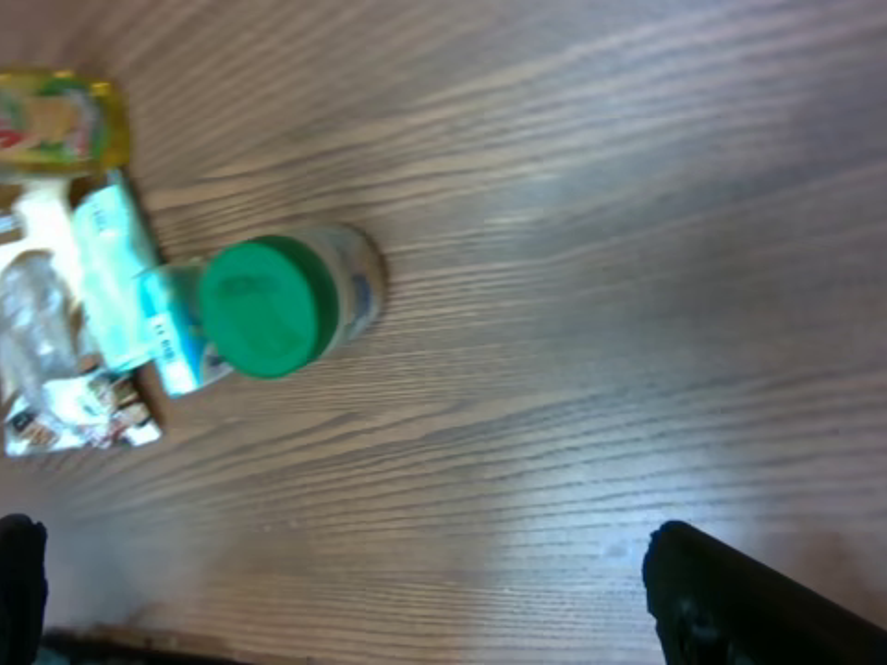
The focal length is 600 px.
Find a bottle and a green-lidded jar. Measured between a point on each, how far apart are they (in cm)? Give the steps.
Bottle: at (6, 120), depth ≈ 30.8 cm
Green-lidded jar: at (294, 287), depth ≈ 26.6 cm
Gap across the image ≈ 17.9 cm
Depth gap = 30.8 − 26.6 = 4.2 cm
Total distance = √(gap across the image² + depth gap²) = √(17.9² + 4.2²) = 18.4 cm
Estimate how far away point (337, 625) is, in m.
0.424
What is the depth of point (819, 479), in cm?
27.3
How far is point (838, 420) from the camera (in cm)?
26.4
